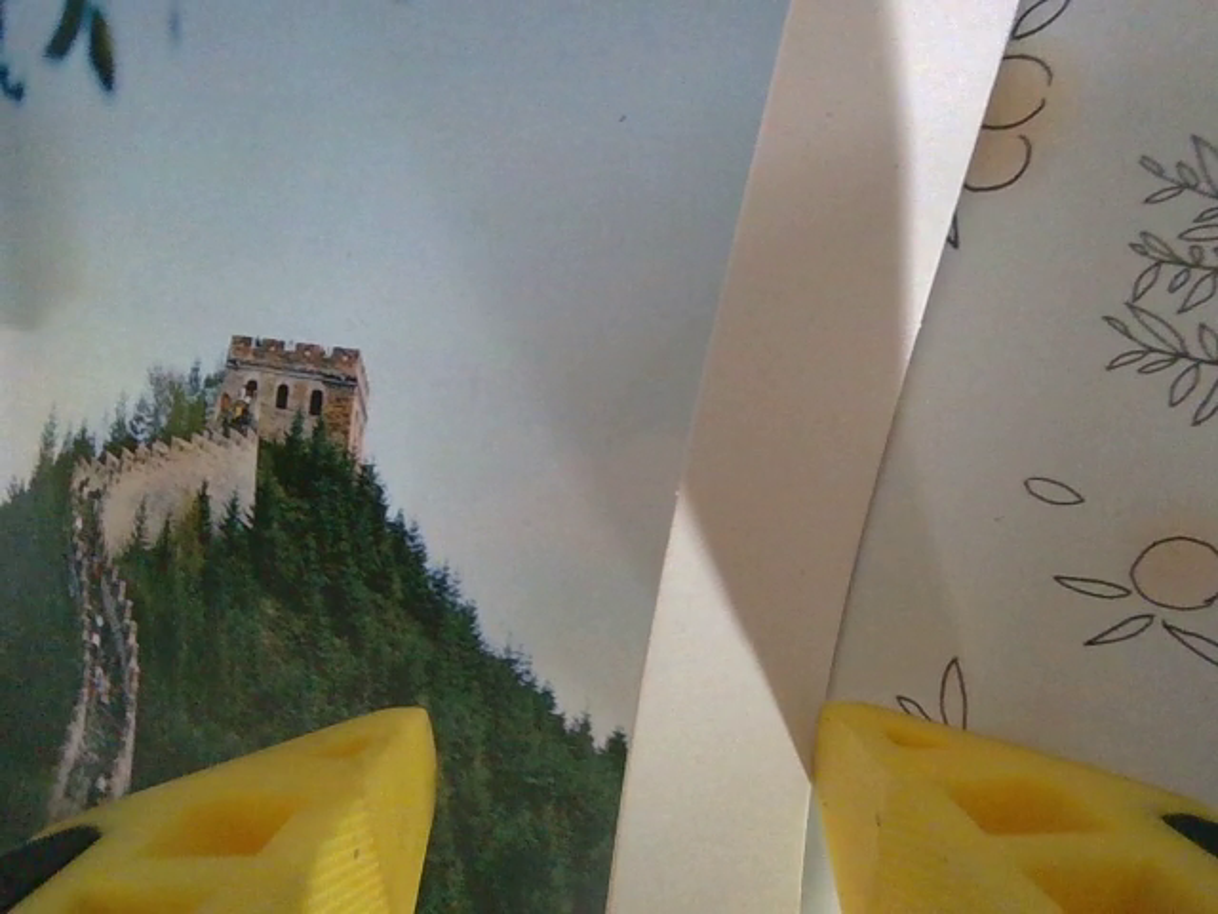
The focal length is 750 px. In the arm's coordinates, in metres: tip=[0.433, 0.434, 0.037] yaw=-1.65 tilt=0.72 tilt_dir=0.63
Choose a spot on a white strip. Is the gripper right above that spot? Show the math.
White strip: pixel (882, 84)
Going straight down, the gripper lands at: (671, 714)
Gap right in the image ≈ 0.033 m
Gap up in the image ≈ 0.083 m
Image right, in the arm's axes = (cos(yaw), sin(yaw)) = (cos(-1.65), sin(-1.65)) = (-0.079, -0.997)
Image up, in the arm's axes = (-sin(yaw), cos(yaw)) = (0.997, -0.079)
Move = gap right × image right + gap up × image up = 0.033 × (-0.079, -0.997) + 0.083 × (0.997, -0.079) = (0.080, -0.039) m
Goal = tip + move = (0.433, 0.434) + (0.080, -0.039) = (0.513, 0.395) m
Length of the move = √(0.080² + (-0.039)²) = 0.089 m
Lined up (within 0.02 m)? 0.089 ≥ 0.02, so no
